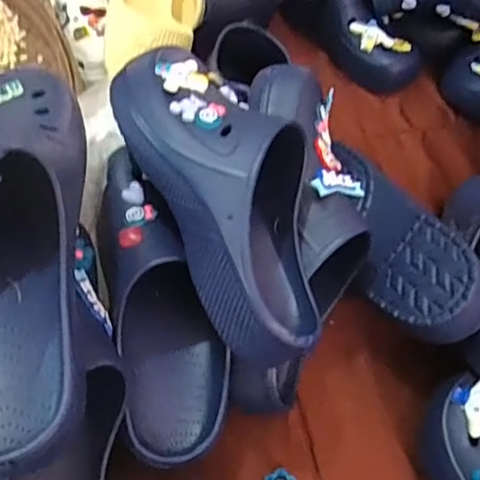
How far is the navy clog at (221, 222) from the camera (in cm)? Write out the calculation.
Edge pixels: (162, 47), (307, 352)
Real span ≈ 25.1 cm
Apparent span = √((307 - 162)² + (352 - 47)²) = 338 px
Focal length ≈ 590 px
Distance = focal length · real span / apparent span = 590 · 25.1 / 338 = 43.8 cm
